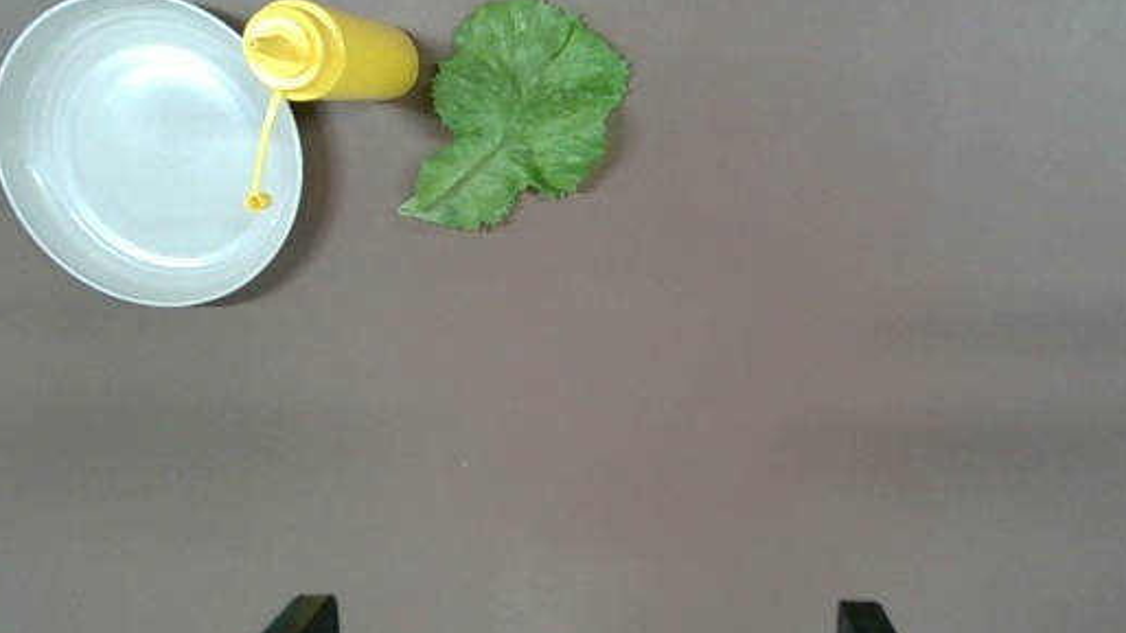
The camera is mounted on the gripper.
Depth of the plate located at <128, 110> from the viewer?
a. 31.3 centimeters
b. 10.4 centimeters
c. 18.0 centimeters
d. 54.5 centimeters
d. 54.5 centimeters
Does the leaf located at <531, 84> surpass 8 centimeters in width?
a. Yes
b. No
a. Yes
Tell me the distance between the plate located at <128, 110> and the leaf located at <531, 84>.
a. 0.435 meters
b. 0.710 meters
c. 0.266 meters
c. 0.266 meters
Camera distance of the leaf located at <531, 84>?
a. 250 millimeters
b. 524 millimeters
b. 524 millimeters
